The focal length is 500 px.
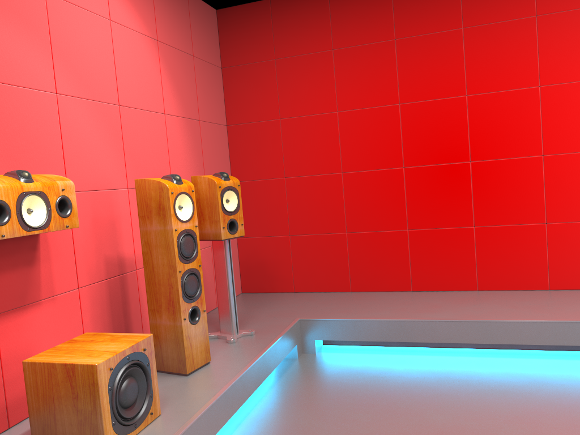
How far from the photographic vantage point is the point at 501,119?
3.73 m

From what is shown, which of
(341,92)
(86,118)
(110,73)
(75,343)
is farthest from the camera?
(341,92)

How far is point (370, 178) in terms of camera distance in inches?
161

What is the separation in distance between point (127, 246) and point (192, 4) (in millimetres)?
2086

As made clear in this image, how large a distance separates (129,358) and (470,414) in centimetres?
165

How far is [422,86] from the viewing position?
3.89 metres

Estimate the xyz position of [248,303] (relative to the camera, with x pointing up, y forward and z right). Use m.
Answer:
(-0.71, 4.10, -0.34)

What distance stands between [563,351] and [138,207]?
9.00 feet

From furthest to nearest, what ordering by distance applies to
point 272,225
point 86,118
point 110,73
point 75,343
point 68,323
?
point 272,225 > point 110,73 > point 86,118 > point 68,323 > point 75,343

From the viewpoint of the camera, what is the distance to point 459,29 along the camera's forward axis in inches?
148

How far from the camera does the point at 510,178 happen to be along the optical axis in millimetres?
3754

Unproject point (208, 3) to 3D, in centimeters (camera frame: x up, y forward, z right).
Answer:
(181, 424, -69)

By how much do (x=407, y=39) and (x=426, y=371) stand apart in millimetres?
2463

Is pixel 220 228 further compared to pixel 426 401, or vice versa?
pixel 220 228

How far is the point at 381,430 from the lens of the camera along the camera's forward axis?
7.82 ft

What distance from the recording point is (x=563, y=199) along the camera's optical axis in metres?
3.66

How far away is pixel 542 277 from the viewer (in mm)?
3745

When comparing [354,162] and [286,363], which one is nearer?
[286,363]

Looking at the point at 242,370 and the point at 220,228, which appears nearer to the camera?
the point at 242,370

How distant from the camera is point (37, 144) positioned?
94.4 inches

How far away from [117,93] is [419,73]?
225 centimetres

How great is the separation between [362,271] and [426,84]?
61.7 inches

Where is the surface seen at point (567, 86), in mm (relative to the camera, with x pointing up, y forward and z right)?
(930, 3579, 1980)
